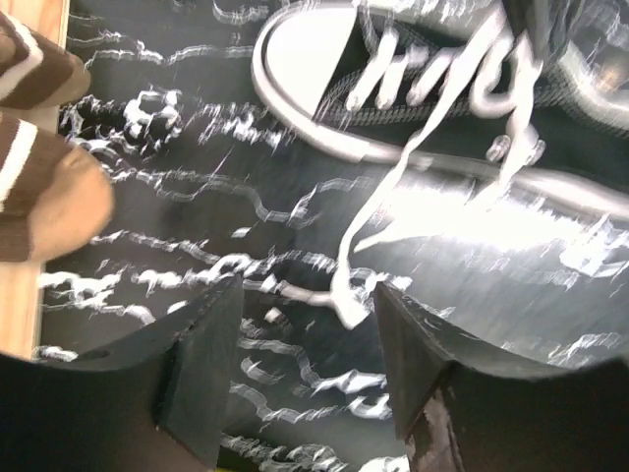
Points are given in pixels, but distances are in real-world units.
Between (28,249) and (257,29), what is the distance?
19.7cm

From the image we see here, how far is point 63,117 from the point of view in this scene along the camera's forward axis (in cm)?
27.8

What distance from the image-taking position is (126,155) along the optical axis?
0.892ft

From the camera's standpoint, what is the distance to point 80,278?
274mm

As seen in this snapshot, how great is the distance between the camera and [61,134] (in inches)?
10.96

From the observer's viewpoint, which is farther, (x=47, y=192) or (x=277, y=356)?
(x=277, y=356)

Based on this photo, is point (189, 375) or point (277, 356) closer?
point (189, 375)

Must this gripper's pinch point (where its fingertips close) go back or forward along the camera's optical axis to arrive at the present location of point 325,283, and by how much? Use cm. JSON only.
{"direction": "forward", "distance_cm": 10.4}

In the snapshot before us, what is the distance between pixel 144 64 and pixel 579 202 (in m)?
0.30

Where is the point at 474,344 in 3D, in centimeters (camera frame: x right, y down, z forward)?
(3.6, 2.4, 8.6)

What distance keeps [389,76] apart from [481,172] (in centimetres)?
7.8

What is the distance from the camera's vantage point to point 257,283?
0.848ft

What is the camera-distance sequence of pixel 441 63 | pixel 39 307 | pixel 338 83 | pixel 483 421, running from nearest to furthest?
pixel 483 421
pixel 441 63
pixel 338 83
pixel 39 307

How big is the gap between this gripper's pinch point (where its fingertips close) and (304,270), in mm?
106

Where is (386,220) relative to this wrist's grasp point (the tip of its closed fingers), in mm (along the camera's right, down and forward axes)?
(48, -31, 100)

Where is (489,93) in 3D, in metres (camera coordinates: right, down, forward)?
(0.087, -0.073, 0.191)

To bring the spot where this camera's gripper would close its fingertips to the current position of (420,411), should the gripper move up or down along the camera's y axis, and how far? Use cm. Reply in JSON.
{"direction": "down", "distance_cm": 2.0}

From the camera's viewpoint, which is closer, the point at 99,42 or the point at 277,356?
the point at 277,356

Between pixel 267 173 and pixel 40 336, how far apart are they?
0.20m

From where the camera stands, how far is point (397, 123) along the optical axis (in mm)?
214

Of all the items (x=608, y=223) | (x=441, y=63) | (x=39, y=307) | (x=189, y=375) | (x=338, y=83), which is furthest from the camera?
(x=39, y=307)

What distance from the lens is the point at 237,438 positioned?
25.7 centimetres

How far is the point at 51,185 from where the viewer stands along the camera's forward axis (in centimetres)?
19.0

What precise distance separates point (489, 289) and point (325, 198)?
0.393ft

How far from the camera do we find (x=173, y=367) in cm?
7.7

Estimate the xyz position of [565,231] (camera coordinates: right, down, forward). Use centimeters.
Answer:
(15.6, -0.5, 23.7)

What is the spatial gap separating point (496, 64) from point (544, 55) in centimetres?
4.3
